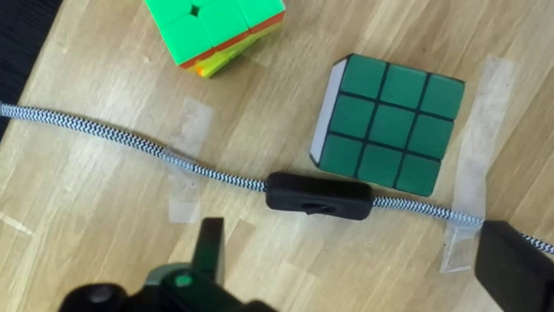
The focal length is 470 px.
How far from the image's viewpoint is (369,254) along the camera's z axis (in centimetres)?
27.8

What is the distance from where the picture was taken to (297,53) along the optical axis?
0.873 ft

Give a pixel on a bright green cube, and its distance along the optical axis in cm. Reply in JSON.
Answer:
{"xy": [203, 2], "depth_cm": 20.9}

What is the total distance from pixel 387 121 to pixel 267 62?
0.279 feet

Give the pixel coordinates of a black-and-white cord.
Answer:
(114,136)

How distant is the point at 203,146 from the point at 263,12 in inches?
3.64

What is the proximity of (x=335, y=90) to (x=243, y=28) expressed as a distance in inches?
2.02

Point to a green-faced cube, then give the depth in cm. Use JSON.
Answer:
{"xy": [388, 123], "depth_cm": 21.4}

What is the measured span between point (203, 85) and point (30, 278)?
15.9 cm

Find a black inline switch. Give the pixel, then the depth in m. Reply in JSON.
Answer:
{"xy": [319, 197], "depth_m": 0.251}

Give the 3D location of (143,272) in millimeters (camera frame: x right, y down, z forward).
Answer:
(-81, 71, 278)

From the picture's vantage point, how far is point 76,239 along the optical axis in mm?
277

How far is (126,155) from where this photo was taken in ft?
0.89

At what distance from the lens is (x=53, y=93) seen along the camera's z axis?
10.60 inches

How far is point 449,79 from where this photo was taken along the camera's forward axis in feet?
0.70

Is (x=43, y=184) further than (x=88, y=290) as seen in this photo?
Yes

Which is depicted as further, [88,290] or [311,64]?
[311,64]

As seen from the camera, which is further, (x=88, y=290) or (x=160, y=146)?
(x=160, y=146)

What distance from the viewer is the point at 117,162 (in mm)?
272

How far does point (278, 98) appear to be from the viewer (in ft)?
0.88

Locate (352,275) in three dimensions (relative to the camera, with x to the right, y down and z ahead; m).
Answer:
(0.045, 0.072, 0.278)
